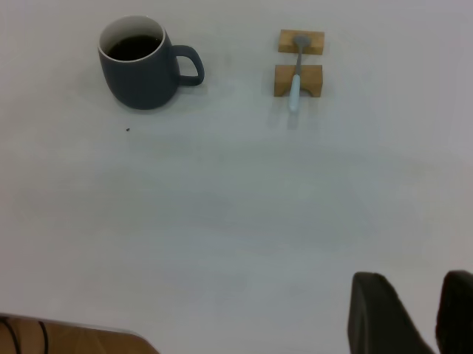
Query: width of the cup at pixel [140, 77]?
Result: Roughly 9.3 centimeters
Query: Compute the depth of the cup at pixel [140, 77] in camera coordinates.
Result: Roughly 53.1 centimeters
